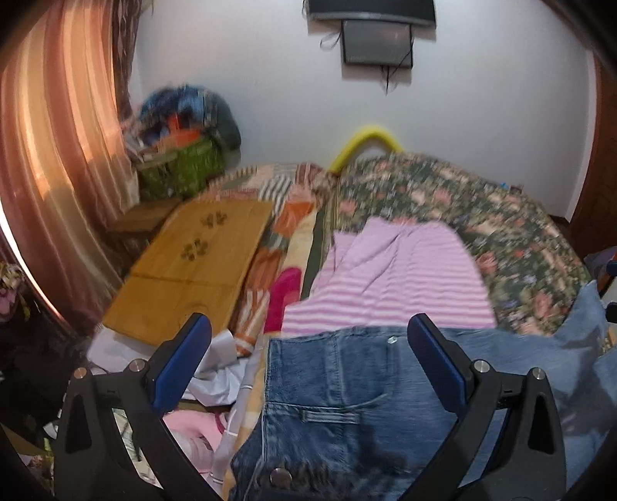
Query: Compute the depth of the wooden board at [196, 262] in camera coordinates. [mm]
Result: From where the picture was taken, the wooden board at [196, 262] is about 507 mm away.
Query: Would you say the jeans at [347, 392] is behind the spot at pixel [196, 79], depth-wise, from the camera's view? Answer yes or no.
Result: no
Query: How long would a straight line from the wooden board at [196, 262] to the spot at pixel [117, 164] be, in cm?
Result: A straight line from the wooden board at [196, 262] to the spot at pixel [117, 164] would be 117.5 cm long.
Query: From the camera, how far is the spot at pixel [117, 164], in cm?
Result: The z-distance from the camera to the spot at pixel [117, 164] is 101.2 cm.
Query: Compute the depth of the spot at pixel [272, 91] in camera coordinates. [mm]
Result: The depth of the spot at pixel [272, 91] is 1218 mm.
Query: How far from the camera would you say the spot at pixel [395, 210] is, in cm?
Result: The range from the camera to the spot at pixel [395, 210] is 53.4 cm.
